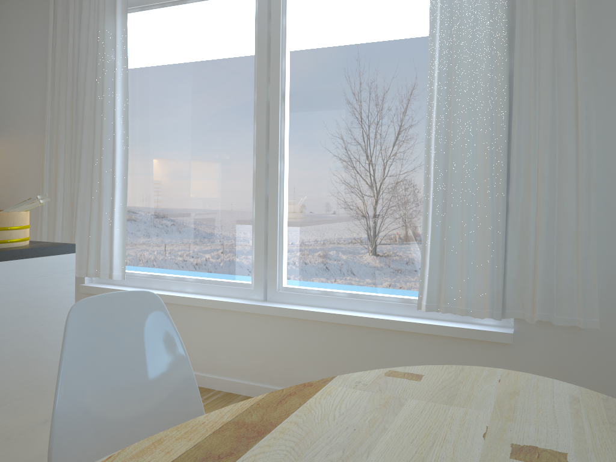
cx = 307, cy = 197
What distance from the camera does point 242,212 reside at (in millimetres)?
3221

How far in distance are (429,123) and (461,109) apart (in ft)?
0.60

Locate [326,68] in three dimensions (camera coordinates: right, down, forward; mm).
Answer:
(103, -724, 2998)

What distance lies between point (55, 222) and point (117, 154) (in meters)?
0.68

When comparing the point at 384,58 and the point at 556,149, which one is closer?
the point at 556,149

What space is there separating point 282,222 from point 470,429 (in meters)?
2.14

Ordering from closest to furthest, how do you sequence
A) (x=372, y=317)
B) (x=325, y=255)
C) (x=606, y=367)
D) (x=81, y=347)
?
(x=81, y=347) < (x=606, y=367) < (x=372, y=317) < (x=325, y=255)

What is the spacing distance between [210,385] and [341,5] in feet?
7.68

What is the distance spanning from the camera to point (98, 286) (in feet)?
11.6

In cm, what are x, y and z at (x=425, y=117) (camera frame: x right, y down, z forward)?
(61, -41, 277)

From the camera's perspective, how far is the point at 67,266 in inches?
87.3

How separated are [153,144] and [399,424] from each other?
2.85m

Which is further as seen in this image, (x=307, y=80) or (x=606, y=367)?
(x=307, y=80)

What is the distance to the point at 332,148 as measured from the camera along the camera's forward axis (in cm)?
298

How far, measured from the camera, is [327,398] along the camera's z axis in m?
1.16

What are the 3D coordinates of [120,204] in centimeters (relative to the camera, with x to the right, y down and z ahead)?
(-121, 4, 343)

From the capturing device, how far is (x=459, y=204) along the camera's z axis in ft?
8.25

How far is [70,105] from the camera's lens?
3.59 meters

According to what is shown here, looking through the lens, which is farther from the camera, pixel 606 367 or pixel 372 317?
pixel 372 317

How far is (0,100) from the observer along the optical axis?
397cm

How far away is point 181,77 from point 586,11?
230cm

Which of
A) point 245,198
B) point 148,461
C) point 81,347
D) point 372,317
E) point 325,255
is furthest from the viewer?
point 245,198

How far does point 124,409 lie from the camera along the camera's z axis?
139 centimetres
